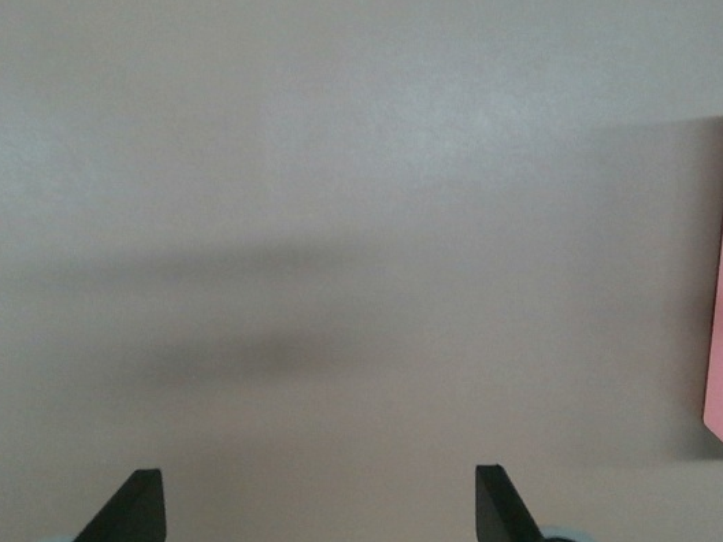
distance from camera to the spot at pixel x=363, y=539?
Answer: Approximately 21.9 inches
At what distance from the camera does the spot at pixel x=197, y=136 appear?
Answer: Approximately 19.1 inches
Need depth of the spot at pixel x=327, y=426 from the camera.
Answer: Approximately 21.0 inches
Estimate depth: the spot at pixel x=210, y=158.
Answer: Approximately 19.2 inches
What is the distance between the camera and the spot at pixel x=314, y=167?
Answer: Approximately 19.2 inches
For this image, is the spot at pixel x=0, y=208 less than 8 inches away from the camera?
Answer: Nope
